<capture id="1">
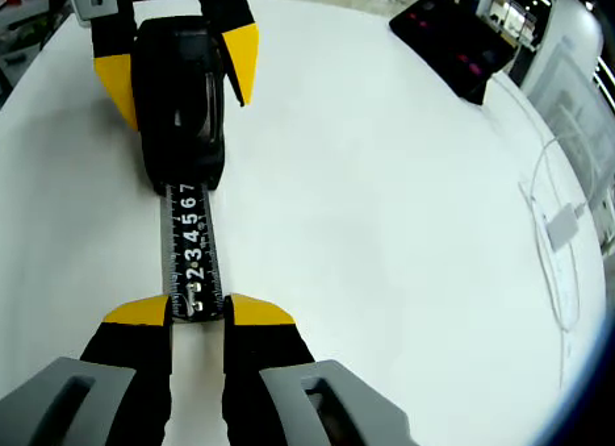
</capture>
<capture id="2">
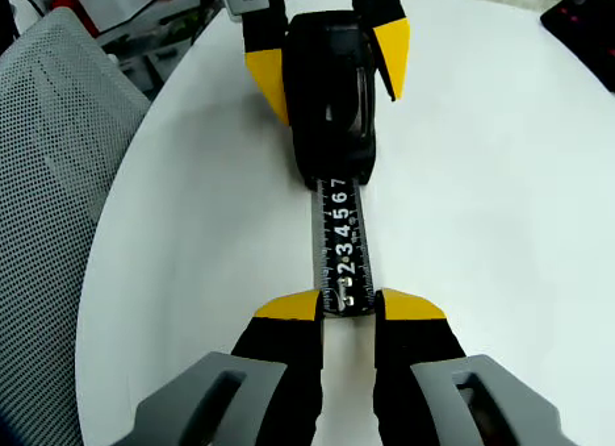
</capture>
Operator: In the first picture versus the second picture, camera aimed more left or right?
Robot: Right
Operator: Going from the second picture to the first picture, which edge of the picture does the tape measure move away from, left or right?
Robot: Right
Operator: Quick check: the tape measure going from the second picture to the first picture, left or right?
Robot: Left
